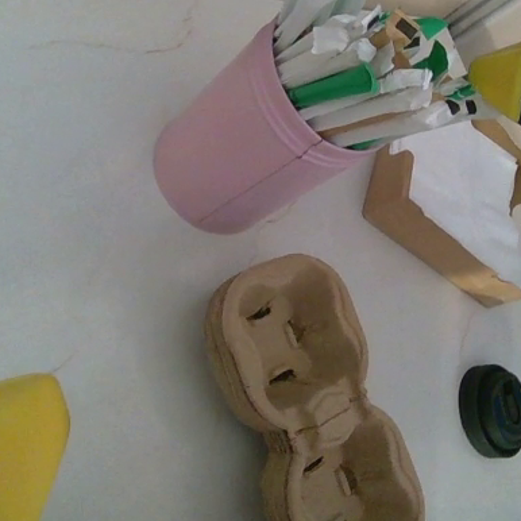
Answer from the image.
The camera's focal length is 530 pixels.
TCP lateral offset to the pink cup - 5.3 cm left
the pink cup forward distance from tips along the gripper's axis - 24.0 cm
